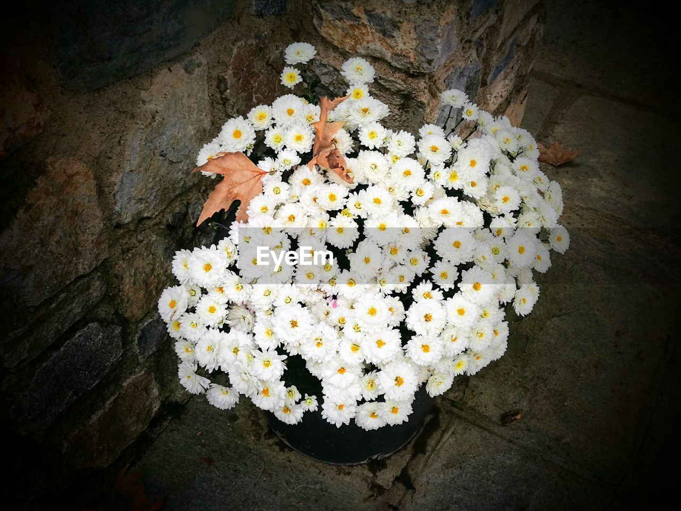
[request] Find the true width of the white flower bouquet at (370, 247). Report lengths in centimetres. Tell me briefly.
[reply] 45.2 centimetres
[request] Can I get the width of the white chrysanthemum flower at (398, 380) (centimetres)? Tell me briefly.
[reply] Close to 4.7 centimetres.
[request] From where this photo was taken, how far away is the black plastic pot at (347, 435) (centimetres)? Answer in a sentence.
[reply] That's 93.5 centimetres.
